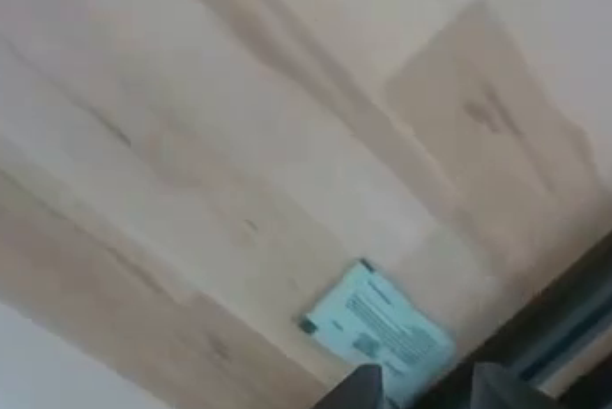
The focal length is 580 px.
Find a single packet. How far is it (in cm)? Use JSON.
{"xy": [381, 333], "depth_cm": 22.2}
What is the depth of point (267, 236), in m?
0.20
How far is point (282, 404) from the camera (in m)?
0.23
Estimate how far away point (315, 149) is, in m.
0.19
